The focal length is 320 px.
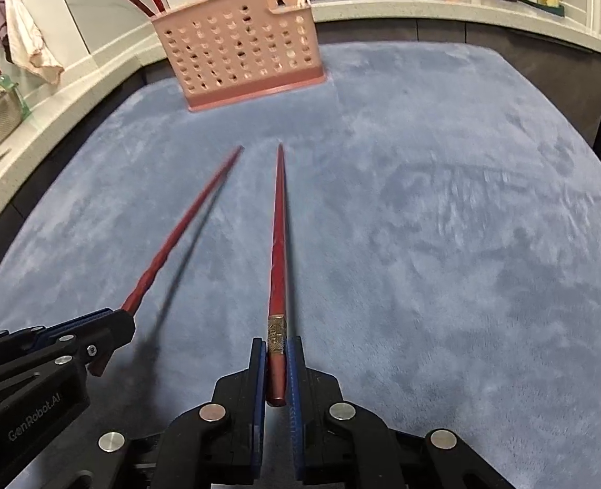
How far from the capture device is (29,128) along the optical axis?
482 millimetres

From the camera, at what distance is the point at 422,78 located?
1.150ft

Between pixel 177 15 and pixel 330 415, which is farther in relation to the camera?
pixel 177 15

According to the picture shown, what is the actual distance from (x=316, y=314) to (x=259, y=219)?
8.9 cm

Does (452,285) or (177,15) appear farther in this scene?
(177,15)

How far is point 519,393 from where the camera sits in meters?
0.12

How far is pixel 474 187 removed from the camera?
21.9cm

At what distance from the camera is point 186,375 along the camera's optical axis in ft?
0.54

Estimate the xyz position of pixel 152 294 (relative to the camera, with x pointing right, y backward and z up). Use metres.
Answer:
(-0.103, -0.209, -0.034)

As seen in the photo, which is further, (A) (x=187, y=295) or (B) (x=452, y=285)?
(A) (x=187, y=295)

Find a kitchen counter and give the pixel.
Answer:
[460, 7]

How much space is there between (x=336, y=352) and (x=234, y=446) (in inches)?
4.16

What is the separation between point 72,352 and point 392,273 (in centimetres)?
16.8

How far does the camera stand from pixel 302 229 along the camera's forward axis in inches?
8.73

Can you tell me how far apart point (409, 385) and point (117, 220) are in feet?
0.91

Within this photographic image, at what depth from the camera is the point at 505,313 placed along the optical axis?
0.15m

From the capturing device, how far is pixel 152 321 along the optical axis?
0.19 meters

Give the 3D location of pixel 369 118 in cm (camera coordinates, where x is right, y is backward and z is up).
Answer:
(6.9, -30.0, 12.4)
